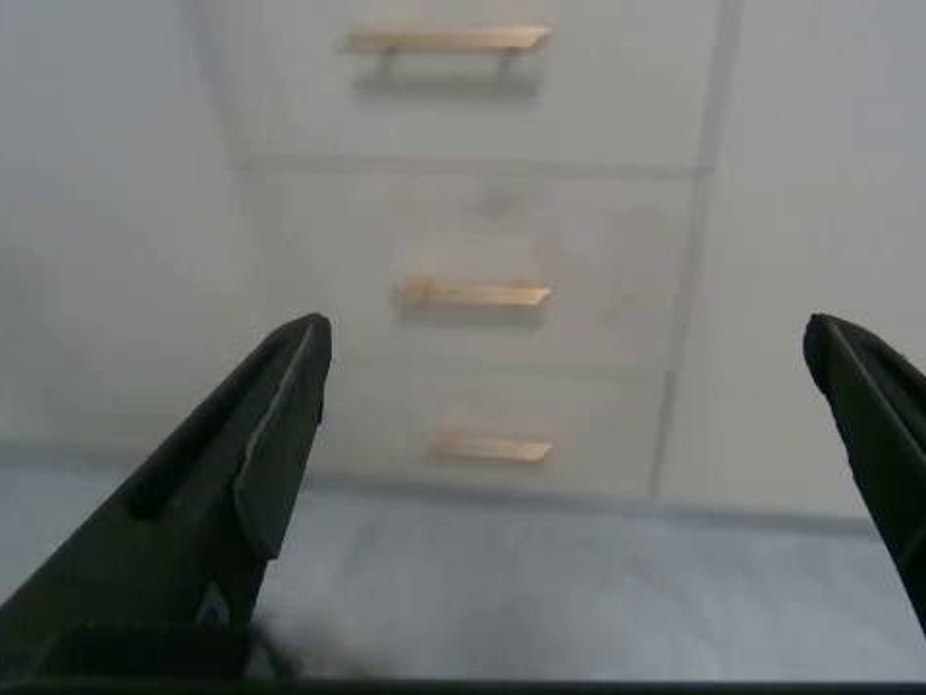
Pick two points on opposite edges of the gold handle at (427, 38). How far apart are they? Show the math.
True span: about 15.0 cm
Endpoints: (346, 38), (543, 38)
Span in pixels = 543 - 346 = 197 px
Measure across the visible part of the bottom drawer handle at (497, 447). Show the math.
True span: about 14.9 cm
Endpoints: (430, 442), (546, 452)
Span in pixels = sqrt((546 - 430)^2 + (452 - 442)^2) = 116 px
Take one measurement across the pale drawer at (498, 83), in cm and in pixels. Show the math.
True span: about 38.9 cm
Endpoints: (218, 83), (705, 83)
Span in pixels = 705 - 218 = 487 px
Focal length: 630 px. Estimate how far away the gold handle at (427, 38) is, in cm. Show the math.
Depth = focal length * true span / span in pixels = 630 * 15.0 / 197 = 48.0 cm
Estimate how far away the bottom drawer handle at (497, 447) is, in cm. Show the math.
Depth = focal length * true span / span in pixels = 630 * 14.9 / 116 = 80.9 cm
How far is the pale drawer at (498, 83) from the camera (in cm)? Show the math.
Depth = focal length * true span / span in pixels = 630 * 38.9 / 487 = 50.3 cm
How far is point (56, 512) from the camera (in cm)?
86.1
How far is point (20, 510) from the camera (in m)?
0.866
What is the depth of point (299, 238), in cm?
61.4
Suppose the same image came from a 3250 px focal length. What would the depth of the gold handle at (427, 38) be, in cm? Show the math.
Depth = focal length * true span / span in pixels = 3250 * 15.0 / 197 = 247.5 cm
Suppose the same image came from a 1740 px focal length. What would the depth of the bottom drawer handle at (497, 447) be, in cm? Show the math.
Depth = focal length * true span / span in pixels = 1740 * 14.9 / 116 = 223.5 cm
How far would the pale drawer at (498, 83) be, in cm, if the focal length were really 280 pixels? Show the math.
Depth = focal length * true span / span in pixels = 280 * 38.9 / 487 = 22.4 cm
